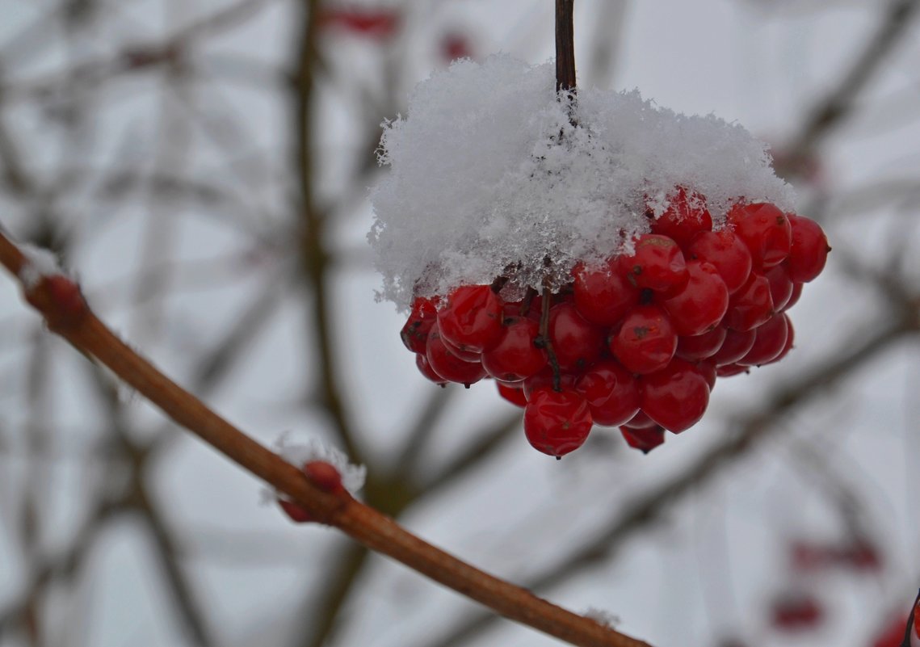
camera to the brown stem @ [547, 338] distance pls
15.2 centimetres.
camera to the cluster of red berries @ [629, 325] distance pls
15.3 centimetres.
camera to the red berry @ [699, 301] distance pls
15.0 centimetres.
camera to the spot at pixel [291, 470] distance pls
15.3 centimetres.
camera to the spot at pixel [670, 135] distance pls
15.9 centimetres.
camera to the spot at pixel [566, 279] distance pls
15.5 centimetres.
